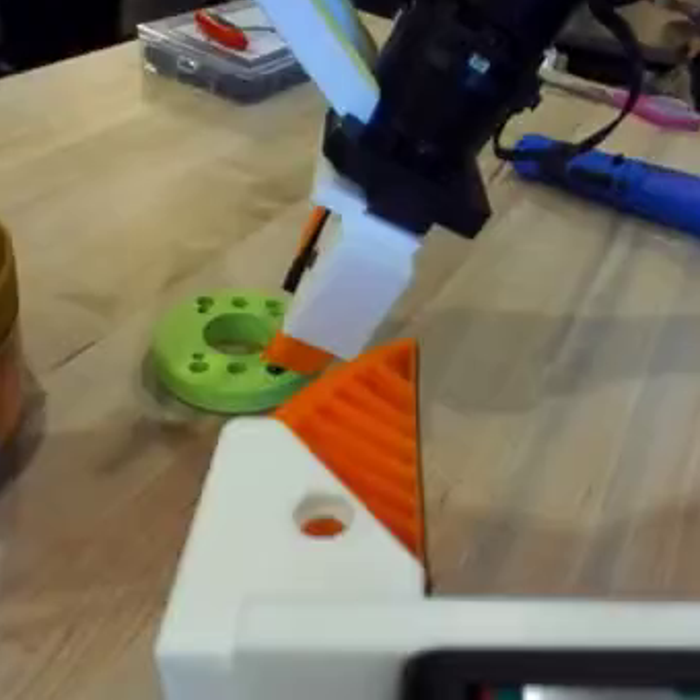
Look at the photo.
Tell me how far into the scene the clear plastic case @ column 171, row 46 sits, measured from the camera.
Approx. 70.3 cm
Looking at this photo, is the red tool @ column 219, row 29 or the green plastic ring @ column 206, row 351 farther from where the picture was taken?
The red tool
